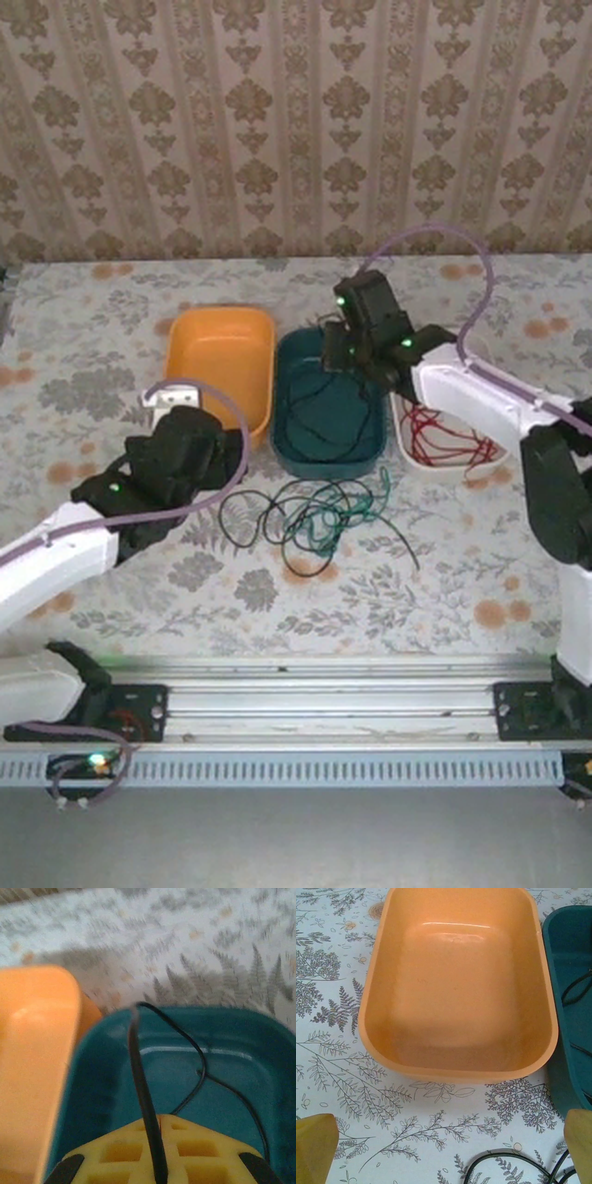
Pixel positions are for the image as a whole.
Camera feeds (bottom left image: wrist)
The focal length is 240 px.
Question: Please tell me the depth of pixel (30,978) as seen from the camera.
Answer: 9.7 inches

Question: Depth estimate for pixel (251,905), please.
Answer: 9.7 inches

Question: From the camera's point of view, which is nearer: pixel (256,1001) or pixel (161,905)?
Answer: pixel (256,1001)

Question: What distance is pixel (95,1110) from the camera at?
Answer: 8.0 inches

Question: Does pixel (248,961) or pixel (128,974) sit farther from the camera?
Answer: pixel (128,974)

